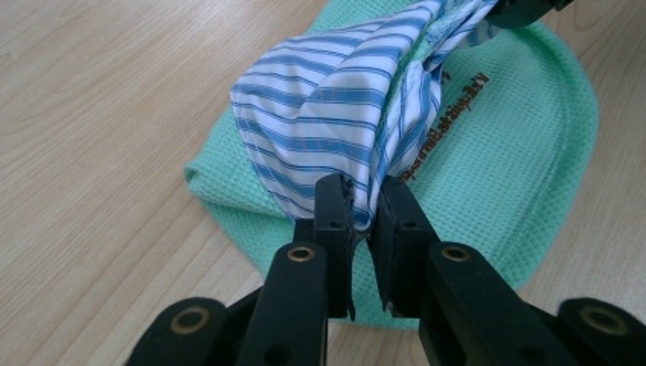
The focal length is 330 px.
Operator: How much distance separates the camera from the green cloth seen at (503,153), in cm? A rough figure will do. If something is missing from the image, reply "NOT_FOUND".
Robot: Roughly 16cm.
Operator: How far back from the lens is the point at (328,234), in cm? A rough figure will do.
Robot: Roughly 7cm.
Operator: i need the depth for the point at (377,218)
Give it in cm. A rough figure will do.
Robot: Roughly 9cm.
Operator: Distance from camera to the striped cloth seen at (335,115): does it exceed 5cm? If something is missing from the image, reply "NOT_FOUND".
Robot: Yes.
